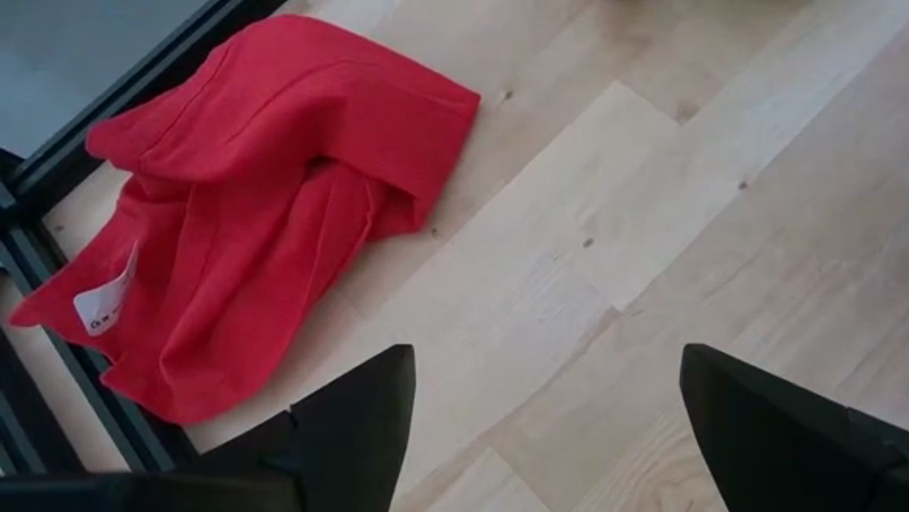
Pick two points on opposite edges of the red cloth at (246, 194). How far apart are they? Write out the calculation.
Actual span ≈ 22.2 cm
Edge pixels: (127, 395), (343, 32)
Apparent span = sqrt((343 - 127)^2 + (395 - 32)^2) = 422 px
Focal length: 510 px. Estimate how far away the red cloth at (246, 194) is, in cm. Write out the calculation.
Distance from the camera = focal length * actual span / apparent span = 510 * 22.2 / 422 = 26.8 cm
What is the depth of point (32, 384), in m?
0.290
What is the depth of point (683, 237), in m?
0.260
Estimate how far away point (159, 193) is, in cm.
26.9
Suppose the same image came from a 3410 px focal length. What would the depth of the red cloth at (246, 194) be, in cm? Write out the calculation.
Distance from the camera = focal length * actual span / apparent span = 3410 * 22.2 / 422 = 179.4 cm
